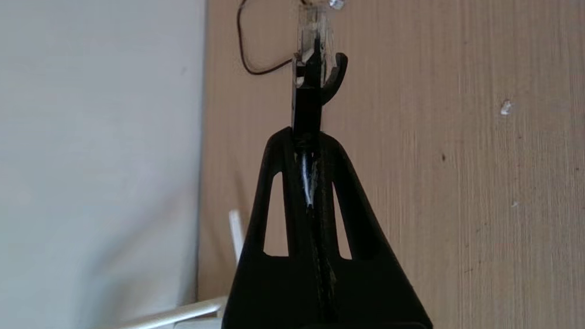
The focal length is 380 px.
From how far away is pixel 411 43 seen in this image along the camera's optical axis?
1.243 feet

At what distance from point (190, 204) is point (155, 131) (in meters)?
0.113

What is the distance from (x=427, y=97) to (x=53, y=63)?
37.9 centimetres

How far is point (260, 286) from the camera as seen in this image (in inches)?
2.98

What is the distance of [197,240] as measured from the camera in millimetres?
537

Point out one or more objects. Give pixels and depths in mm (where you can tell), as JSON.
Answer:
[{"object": "ethernet cable", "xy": [336, 2]}, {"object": "matt wood-grain table", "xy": [480, 178], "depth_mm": 338}]

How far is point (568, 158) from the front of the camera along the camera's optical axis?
1.000 ft

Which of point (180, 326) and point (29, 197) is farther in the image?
point (180, 326)

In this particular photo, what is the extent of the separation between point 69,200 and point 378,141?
0.328m

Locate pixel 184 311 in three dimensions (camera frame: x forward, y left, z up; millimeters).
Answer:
(442, 127, -172)

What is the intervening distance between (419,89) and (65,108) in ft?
1.189

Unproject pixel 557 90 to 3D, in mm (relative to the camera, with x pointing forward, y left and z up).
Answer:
(310, -207, 58)

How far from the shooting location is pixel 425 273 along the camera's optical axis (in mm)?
361

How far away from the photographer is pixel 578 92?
0.303 m

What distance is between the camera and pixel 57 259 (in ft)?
1.248

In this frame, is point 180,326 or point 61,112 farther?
point 180,326

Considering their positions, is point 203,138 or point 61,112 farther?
point 203,138

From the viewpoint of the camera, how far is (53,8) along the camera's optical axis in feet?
1.254
